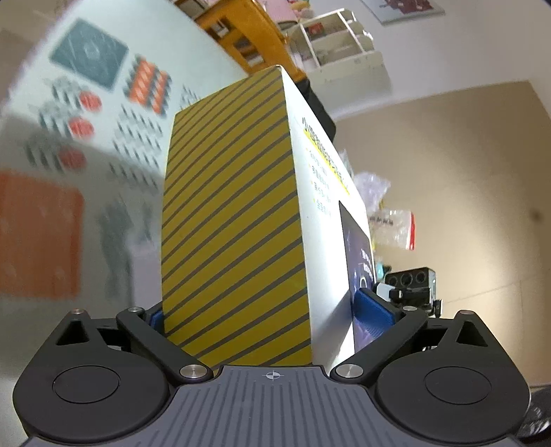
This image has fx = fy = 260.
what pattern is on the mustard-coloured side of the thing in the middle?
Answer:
thin dark parallel stripes
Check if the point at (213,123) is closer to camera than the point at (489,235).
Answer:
Yep.
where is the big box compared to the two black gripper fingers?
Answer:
the box is between the two black gripper fingers.
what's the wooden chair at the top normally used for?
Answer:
sitting on
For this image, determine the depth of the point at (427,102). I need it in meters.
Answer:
1.162
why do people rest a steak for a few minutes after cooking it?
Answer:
resting lets the juices settle so less runs out when you cut it.
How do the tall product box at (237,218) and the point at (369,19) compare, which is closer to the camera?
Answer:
tall product box at (237,218)
